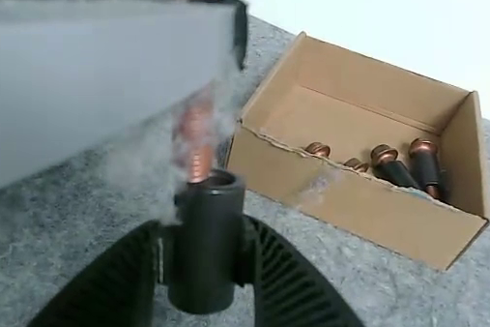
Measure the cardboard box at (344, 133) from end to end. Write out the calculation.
True size ≈ 15.1 cm
Edge pixels: (252, 95), (488, 193)
Size in pixels = sqrt((488 - 252)^2 + (193 - 95)^2) = 256 px
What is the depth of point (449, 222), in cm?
24.4
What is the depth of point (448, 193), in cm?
30.2
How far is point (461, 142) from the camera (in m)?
0.321
